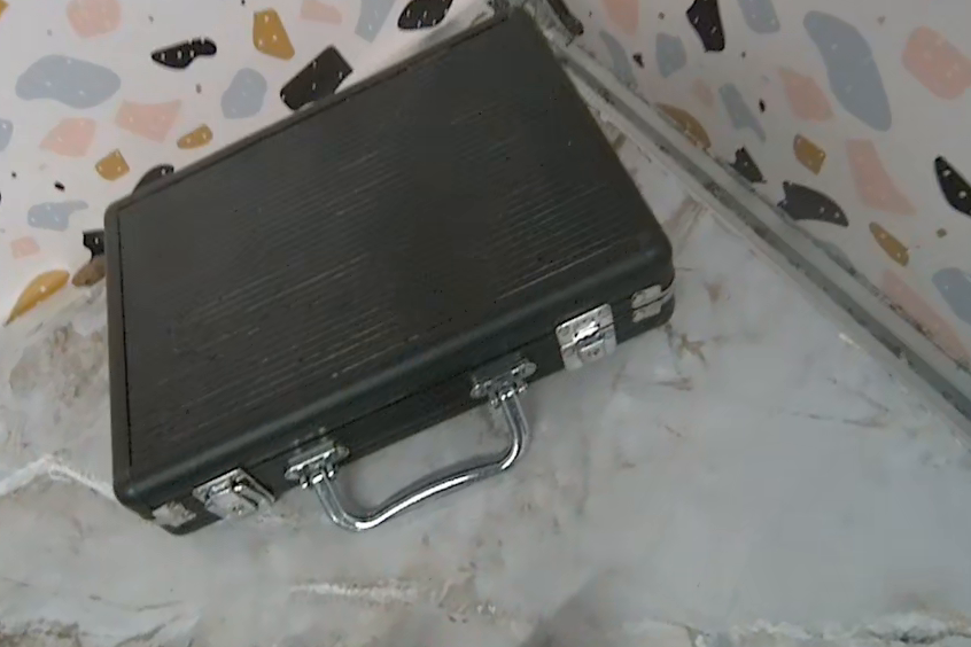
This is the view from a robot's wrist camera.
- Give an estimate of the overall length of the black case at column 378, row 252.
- Around 0.289 m long.
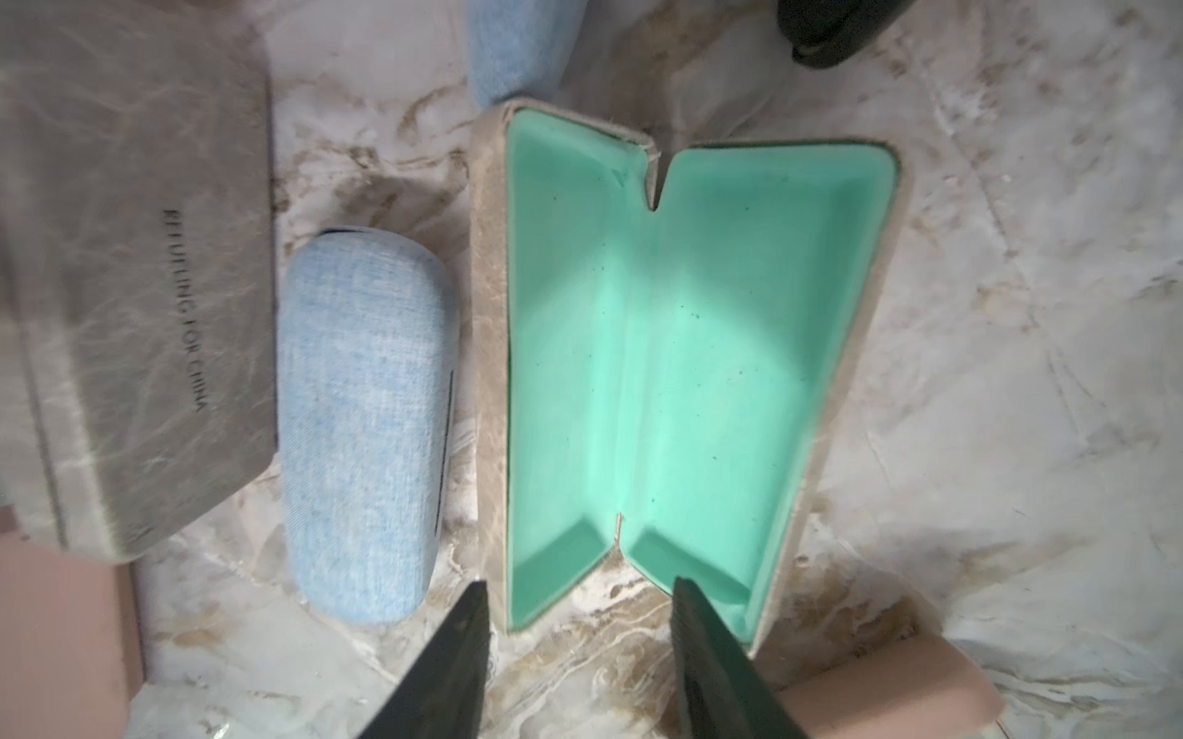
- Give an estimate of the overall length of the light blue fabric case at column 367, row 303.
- Around 0.152 m long.
